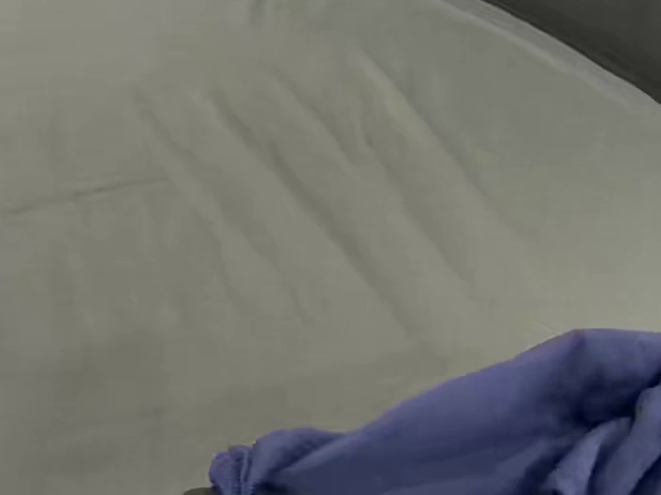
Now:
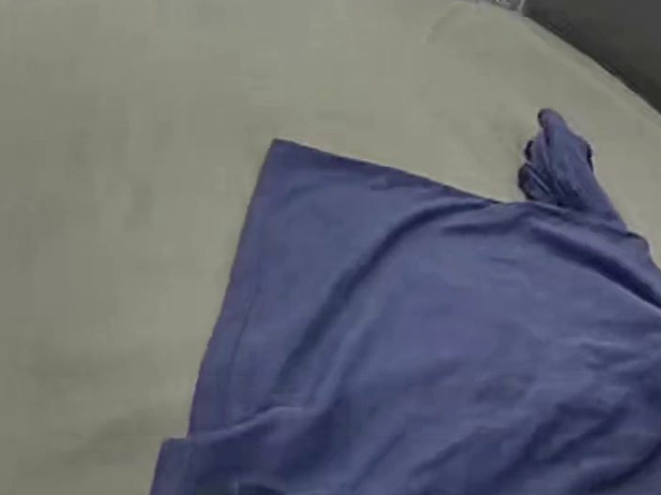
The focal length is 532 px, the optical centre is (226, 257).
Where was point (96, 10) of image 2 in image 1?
out of view
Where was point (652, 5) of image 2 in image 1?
out of view
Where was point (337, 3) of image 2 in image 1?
out of view
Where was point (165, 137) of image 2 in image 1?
out of view
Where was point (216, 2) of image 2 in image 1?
out of view
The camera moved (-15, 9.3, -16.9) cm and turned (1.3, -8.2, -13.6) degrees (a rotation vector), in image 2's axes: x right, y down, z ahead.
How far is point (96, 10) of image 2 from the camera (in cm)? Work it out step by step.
In image 1: out of view, so can't triangulate
Depth by eye ≈ 71.6 cm
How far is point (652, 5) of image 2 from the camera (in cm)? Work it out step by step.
In image 1: out of view, so can't triangulate
Depth by eye ≈ 82.2 cm
